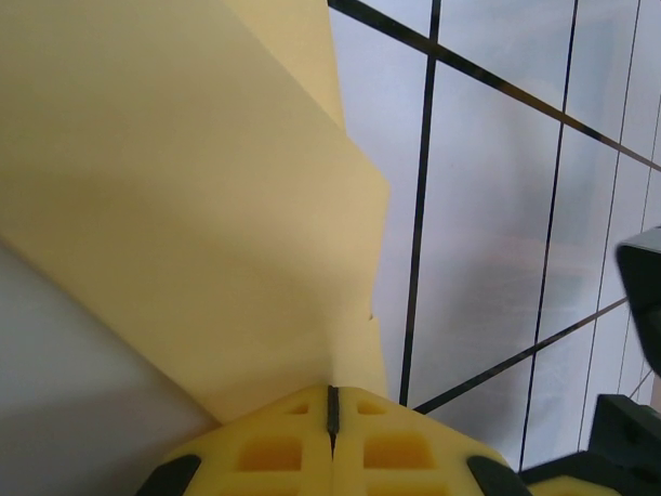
Q1. Compare the depth of point [407, 33] and point [203, 263]. Which is farther?
A1. Of point [407, 33] and point [203, 263], the one farther from the camera is point [407, 33].

Q2. Camera-to-folded paper at [179, 184] range? Use inches.
A2. The scene depth at the folded paper at [179, 184] is 2.6 inches.

Q3. What's the range from the camera to point [123, 292]? Use inches.
A3. Point [123, 292] lies at roughly 2.4 inches from the camera.

Q4. Pick the nearer of point [336, 362] and point [639, 415].
A4. Weighing point [336, 362] against point [639, 415] for camera distance, the nearer is point [336, 362].

Q5. What's the depth to point [88, 487]? Use inches.
A5. Measured from the camera, point [88, 487] is 2.4 inches away.

